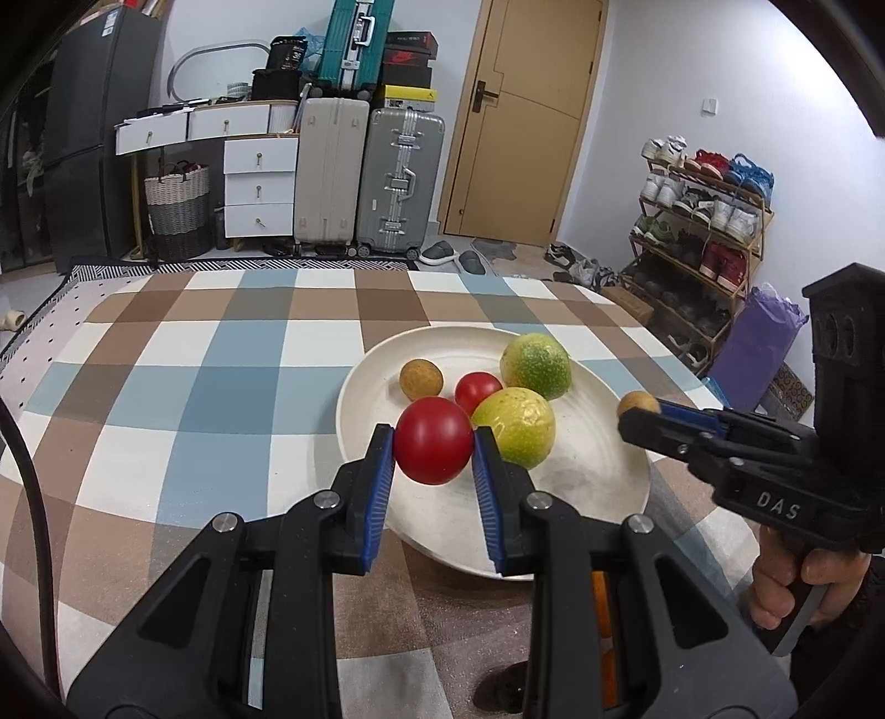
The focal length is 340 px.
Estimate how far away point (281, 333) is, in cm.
31.0
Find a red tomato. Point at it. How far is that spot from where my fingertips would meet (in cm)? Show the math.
Where the fingertips would meet: pixel (432, 436), depth: about 13.1 cm
Red tomato: pixel (433, 440), depth: about 11.3 cm
Ahead = object depth - fingertip depth = 11.3 - 13.1 = -1.8 cm
Right of the fingertips: about 0.0 cm
Down from the fingertips: about -0.3 cm
Distance = sqrt(ahead^2 + right^2 + down^2) = sqrt((-1.8)^2 + 0.0^2 + (-0.3)^2) = 1.8 cm
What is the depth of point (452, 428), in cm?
11.6
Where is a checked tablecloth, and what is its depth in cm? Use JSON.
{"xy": [222, 387], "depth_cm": 23.7}
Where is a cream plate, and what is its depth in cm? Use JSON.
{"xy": [587, 476], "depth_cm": 22.4}
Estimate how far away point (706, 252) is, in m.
1.260
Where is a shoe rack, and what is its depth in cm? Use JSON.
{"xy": [703, 222], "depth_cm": 119.9}
